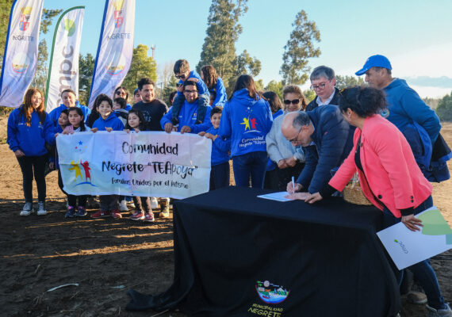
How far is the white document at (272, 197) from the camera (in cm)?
300.4
